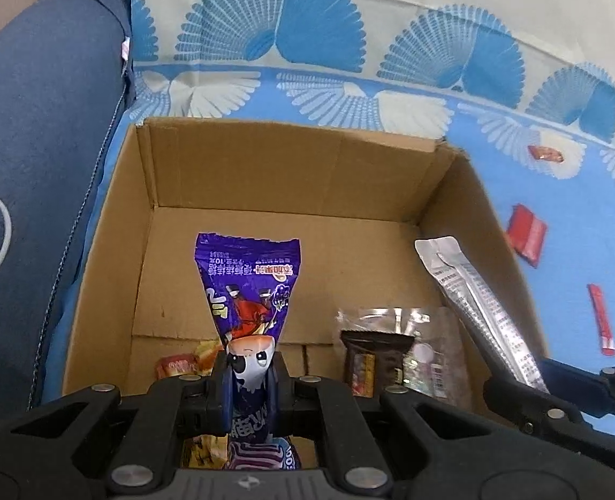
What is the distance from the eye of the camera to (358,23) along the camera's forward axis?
505 mm

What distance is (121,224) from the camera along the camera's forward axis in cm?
25.9

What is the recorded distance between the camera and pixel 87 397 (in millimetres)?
80

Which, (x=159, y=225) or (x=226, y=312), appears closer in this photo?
(x=226, y=312)

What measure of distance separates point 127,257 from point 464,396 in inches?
11.21

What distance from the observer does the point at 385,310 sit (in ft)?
1.067

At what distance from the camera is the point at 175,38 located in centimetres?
47.6

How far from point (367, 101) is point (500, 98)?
261 millimetres

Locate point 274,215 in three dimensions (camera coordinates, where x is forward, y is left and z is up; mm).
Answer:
(376, 31, 33)

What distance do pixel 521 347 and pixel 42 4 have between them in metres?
0.632

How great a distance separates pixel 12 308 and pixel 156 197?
0.171m

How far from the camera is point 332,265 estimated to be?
0.358 meters

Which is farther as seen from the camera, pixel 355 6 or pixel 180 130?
pixel 355 6

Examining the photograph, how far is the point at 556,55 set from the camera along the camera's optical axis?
1.785 feet

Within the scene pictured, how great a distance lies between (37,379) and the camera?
235mm

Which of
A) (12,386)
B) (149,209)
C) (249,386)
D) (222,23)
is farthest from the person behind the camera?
(222,23)

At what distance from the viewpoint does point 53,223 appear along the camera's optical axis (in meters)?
0.274

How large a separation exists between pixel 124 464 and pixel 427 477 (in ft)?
0.174

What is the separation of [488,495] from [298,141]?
0.294 meters

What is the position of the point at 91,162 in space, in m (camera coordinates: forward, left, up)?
(0.355, 0.217, 0.092)

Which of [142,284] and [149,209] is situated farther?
[149,209]

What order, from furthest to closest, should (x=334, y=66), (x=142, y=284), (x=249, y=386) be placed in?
1. (x=334, y=66)
2. (x=142, y=284)
3. (x=249, y=386)

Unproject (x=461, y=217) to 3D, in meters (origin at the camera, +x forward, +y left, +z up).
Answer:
(0.334, -0.137, 0.029)
